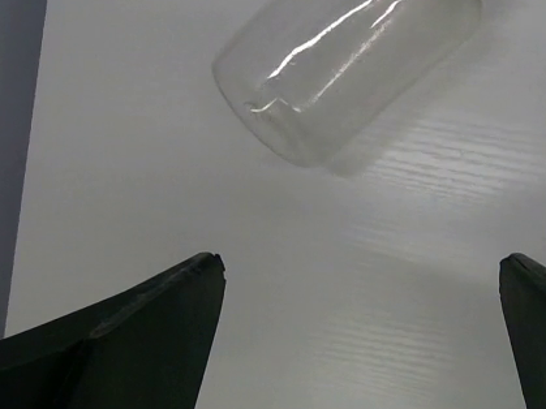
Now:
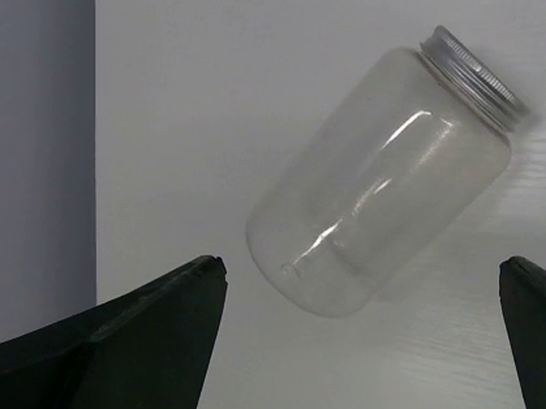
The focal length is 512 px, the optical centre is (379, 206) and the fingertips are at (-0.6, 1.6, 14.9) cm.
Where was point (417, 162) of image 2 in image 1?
[396, 11]
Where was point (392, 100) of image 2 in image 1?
out of view
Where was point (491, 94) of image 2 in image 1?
out of view
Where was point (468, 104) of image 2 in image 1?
out of view
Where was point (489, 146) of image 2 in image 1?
[463, 6]
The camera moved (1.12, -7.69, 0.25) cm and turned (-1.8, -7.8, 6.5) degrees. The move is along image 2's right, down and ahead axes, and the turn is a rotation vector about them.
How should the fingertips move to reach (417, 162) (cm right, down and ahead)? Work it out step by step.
Match in image 1: (396, 11)
Lens distortion: small
Without the rotation = (396, 11) rotated by (1.8, 7.8, -6.5) degrees = (443, -15)
Shift in y = -15 - 162 = -177 px
Pixels from centre = -15 - 206 = -221 px
Depth = (focal length · move down - pixels from centre · move ahead) / shift = (512 · (-7.69) - (-221) · 0.25) / (-177) = (-3937.28 - (-55.25)) / (-177) = -3882.03 / (-177) = 21.9 cm
Right of the camera = (x - centre x) · depth / focal length = (417 - 379) · 21.9 / 512 = 1.6 cm
Down from the camera = (y - centre y) · depth / focal length = (162 - 206) · 21.9 / 512 = -1.9 cm
Offset = (right, down, depth) - fingertips = (1.6, -1.9, 21.9) - (-0.6, 1.6, 14.9) = (2.2, -3.5, 7.0) cm
Between the fingers? no
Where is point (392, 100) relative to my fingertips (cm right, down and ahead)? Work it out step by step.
Match in image 1: out of view, so can't triangulate
Depth ≈ 21.8 cm
Right of the camera = (x - centre x) · depth / focal length = (392 - 379) · 21.8 / 512 = 0.6 cm
Down from the camera = (y - centre y) · depth / focal length = (100 - 206) · 21.8 / 512 = -4.5 cm
Offset = (right, down, depth) - fingertips = (0.6, -4.5, 21.8) - (-0.6, 1.6, 14.9) = (1.2, -6.1, 6.9) cm
Between the fingers? no
